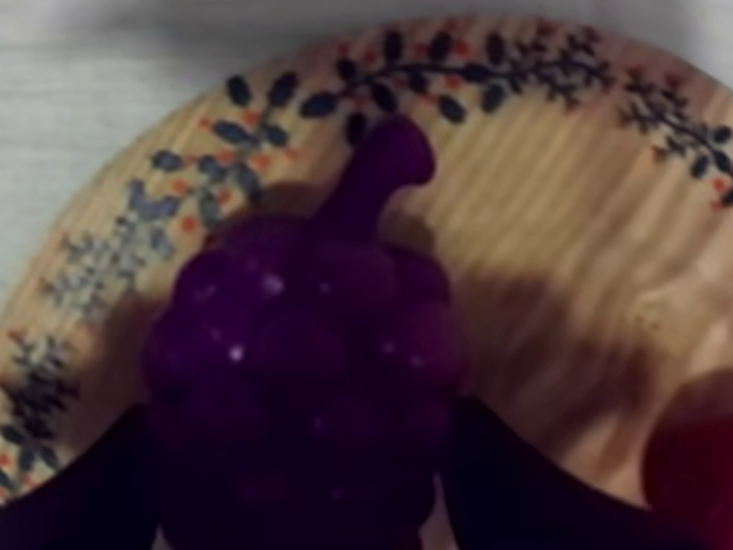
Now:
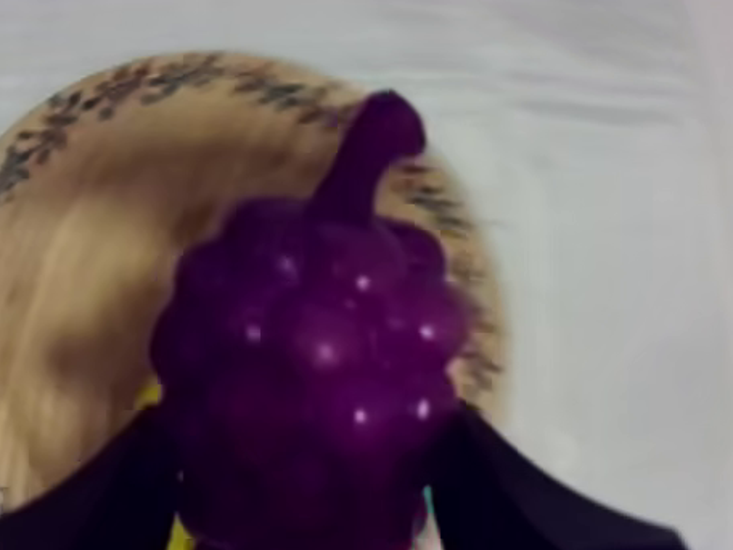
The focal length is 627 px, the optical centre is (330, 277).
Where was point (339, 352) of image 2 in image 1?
moved
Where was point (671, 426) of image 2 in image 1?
out of view
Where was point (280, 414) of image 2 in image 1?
moved
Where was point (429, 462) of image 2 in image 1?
on the gripper
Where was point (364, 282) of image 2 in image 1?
moved
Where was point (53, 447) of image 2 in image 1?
out of view
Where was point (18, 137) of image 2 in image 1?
[156, 163]
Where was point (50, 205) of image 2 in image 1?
hidden
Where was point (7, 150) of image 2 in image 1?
[130, 189]
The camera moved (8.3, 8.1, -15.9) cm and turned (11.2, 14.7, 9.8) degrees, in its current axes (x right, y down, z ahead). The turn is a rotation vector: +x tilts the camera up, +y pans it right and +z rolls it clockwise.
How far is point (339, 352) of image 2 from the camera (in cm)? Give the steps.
Match in image 1: it moved, so can't triangulate
Estimated depth: about 10.6 cm
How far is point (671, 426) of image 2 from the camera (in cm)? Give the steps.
Match in image 1: out of view, so can't triangulate
Estimated depth: about 40.0 cm
